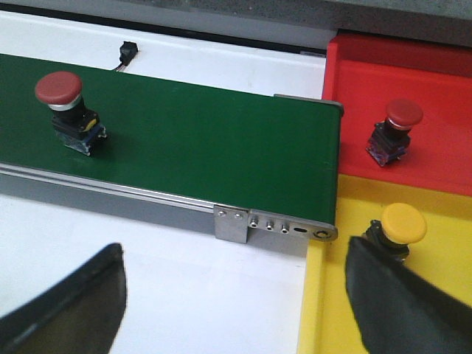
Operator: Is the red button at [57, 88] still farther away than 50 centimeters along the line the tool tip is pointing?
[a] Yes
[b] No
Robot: [b]
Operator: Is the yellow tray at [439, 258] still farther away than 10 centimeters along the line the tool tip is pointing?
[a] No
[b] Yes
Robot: [b]
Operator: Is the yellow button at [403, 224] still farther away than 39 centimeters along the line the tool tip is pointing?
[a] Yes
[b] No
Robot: [b]
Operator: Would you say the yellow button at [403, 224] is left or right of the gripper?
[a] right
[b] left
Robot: [a]
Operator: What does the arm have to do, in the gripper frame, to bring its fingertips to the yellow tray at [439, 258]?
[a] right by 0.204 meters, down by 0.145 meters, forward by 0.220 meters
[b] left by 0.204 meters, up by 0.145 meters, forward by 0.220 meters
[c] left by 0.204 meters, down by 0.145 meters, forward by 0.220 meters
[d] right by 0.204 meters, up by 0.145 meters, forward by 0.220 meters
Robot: [a]
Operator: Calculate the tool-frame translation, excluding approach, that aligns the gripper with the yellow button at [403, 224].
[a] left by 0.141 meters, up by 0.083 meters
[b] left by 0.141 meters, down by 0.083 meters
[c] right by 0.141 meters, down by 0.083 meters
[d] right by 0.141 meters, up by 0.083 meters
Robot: [c]
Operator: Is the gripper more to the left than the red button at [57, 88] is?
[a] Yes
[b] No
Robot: [b]
